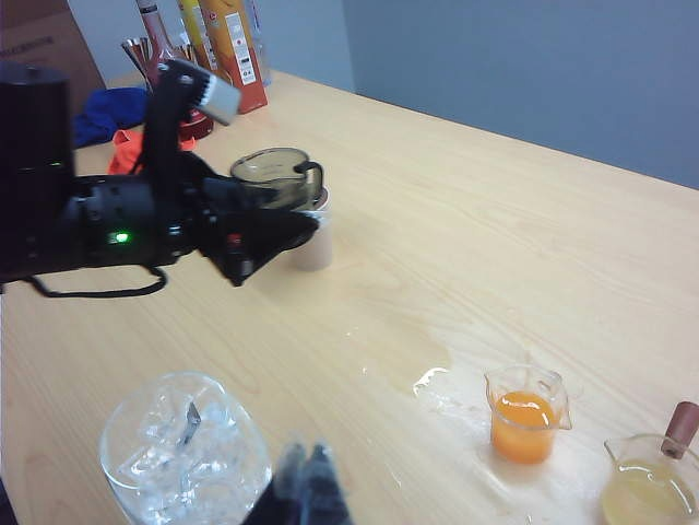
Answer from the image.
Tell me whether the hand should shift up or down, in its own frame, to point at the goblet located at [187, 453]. down
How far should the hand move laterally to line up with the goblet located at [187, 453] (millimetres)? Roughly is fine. 83mm to the left
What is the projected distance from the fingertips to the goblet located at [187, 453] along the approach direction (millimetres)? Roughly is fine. around 109mm
